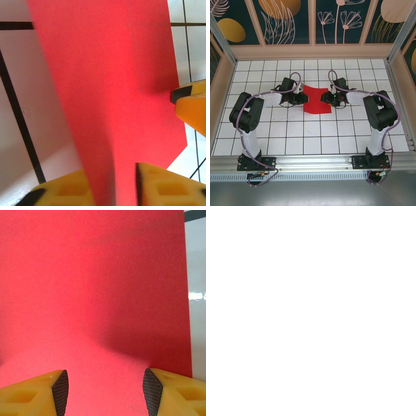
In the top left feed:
### How far ahead along the tool axis is the sheet at pixel (x=113, y=88) from the TCP?
Roughly 1.7 in.

### From the wrist camera's point of view, how high or low is the sheet at pixel (x=113, y=88) relative to the gripper's aim?
1.2 in up.

